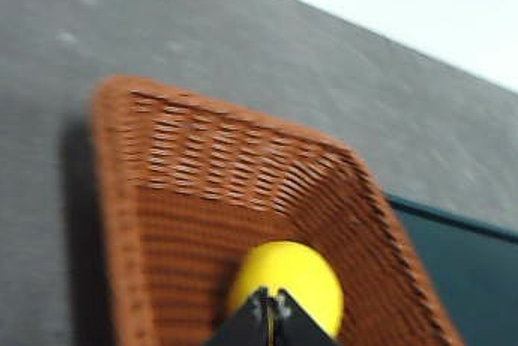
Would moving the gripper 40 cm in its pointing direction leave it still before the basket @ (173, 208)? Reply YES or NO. NO
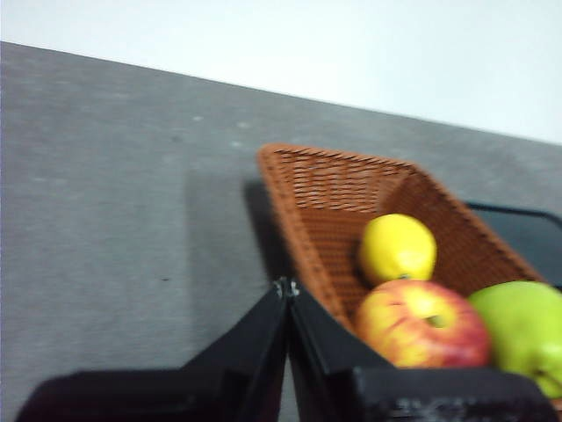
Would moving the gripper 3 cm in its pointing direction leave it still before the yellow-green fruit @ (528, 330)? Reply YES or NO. YES
